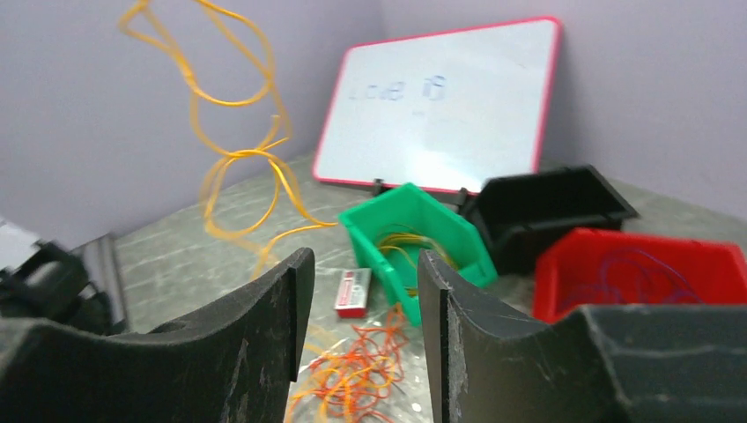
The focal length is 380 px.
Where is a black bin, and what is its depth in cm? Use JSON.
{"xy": [528, 207], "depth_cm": 54.9}
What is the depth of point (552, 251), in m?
0.44
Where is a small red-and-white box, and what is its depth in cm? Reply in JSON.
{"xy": [351, 301], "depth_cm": 47.3}
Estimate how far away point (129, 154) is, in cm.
70.6
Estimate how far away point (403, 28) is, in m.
0.87
